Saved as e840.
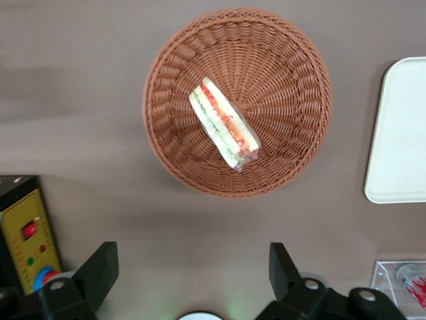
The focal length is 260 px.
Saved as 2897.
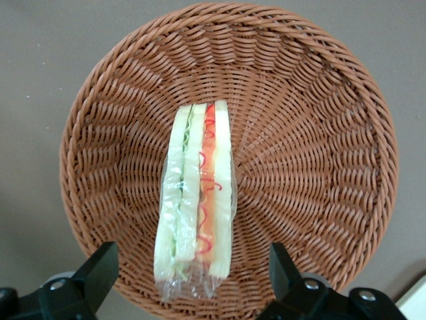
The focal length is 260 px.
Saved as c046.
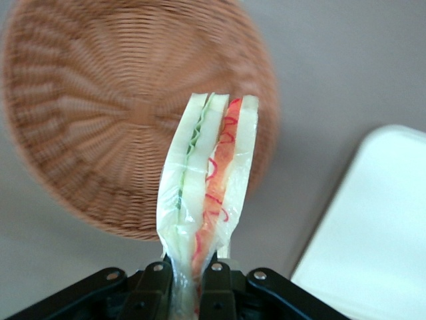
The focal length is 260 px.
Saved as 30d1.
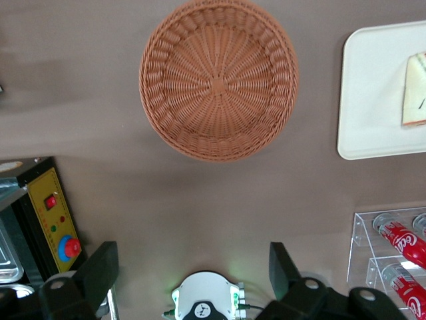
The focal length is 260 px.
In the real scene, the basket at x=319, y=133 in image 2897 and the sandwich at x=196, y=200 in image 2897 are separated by 15.2 centimetres, point to point.
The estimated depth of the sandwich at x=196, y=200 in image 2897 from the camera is 17.9 centimetres.
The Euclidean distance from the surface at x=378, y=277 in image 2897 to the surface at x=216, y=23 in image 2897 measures 32.1 centimetres.
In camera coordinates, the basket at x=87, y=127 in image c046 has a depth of 31.7 centimetres.
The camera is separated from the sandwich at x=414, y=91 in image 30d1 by 52.7 centimetres.
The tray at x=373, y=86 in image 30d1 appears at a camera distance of 52.8 centimetres.
